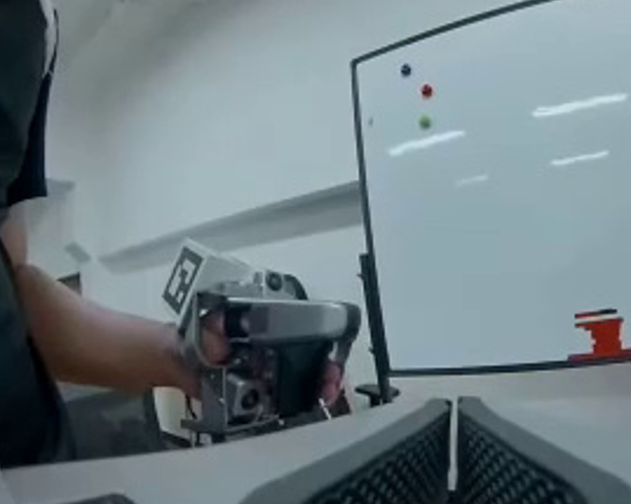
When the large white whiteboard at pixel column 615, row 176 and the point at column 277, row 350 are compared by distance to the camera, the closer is the point at column 277, row 350.
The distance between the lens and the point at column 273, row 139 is 1.85 metres.
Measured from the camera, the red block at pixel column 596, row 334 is 0.58 metres away.
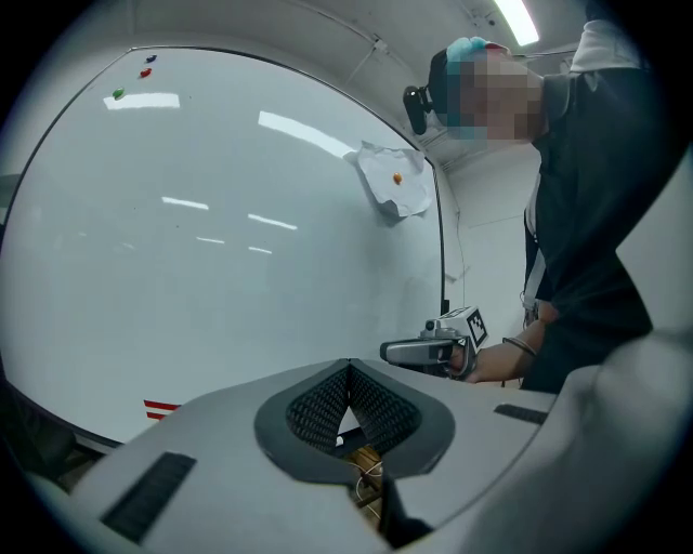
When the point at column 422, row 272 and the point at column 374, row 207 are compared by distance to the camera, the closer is the point at column 374, row 207.
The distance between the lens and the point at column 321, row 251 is 0.27 metres.
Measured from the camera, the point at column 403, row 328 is 0.38 metres away.
